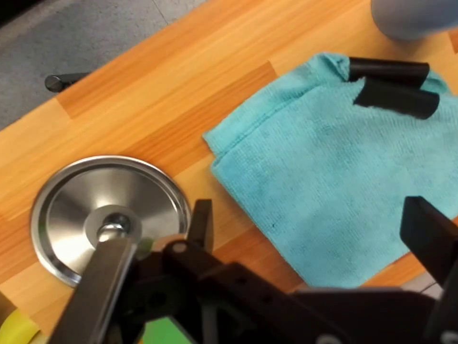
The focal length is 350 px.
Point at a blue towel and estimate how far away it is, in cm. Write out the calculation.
Position in the image: (323, 161)
Edges: (256, 225), (448, 90)
Size in the image = sqrt((448 - 256)^2 + (225 - 90)^2) = 235 px
Physical size: about 15.5 cm
Distance from the camera = focal length * physical size / size in the image = 350 * 15.5 / 235 = 23.1 cm
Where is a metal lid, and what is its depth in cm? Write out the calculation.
Position in the image: (109, 198)
Edges: (32, 241), (173, 182)
Size in the image = sqrt((173 - 32)^2 + (241 - 182)^2) = 153 px
Physical size: about 9.8 cm
Distance from the camera = focal length * physical size / size in the image = 350 * 9.8 / 153 = 22.4 cm
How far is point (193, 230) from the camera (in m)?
0.127
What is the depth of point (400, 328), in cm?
8.3
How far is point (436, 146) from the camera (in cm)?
24.8
